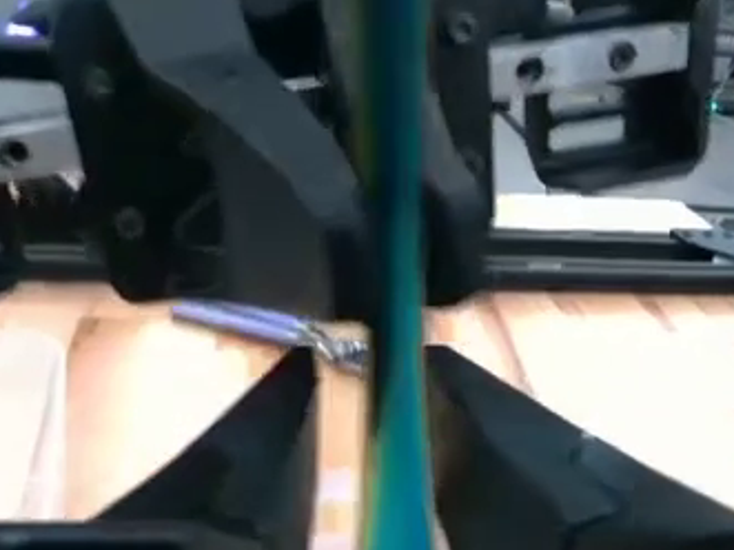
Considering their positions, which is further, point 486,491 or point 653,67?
point 653,67

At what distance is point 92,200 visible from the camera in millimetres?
128

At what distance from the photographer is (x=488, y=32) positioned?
150mm

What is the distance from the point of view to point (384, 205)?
95mm

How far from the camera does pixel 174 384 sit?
1.439 ft

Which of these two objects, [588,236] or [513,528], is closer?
[513,528]

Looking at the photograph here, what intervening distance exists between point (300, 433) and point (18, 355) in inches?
16.76

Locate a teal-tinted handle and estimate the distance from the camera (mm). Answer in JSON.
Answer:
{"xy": [395, 178], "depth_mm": 94}

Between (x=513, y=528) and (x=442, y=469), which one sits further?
(x=442, y=469)

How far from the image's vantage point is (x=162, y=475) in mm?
65

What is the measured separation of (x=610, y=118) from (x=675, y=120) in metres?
0.013

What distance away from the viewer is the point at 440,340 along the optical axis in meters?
0.520

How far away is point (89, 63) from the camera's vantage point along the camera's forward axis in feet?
0.402

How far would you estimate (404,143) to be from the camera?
0.092 meters

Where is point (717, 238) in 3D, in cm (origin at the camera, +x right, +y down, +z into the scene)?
(31.7, -3.4, 67.5)

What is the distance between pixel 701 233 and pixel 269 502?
0.693 meters

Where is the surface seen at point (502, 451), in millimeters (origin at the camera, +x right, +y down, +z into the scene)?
(14, 18, 77)
